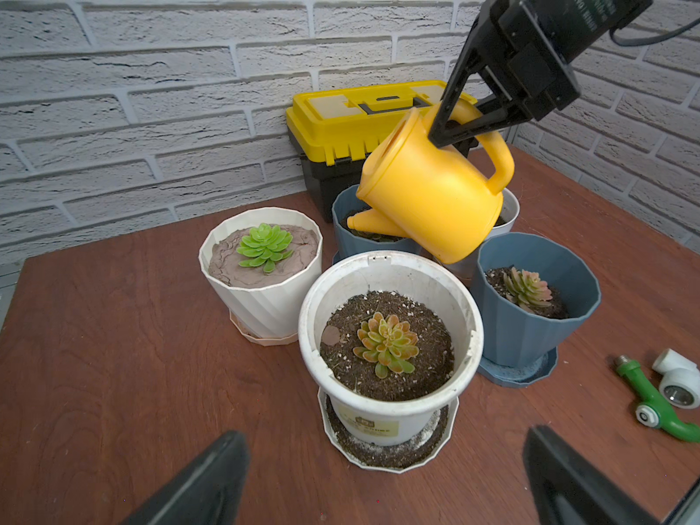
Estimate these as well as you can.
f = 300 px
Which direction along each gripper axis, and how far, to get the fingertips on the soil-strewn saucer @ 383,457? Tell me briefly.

Head 0.5 cm to the left, 21.6 cm down and 13.2 cm forward.

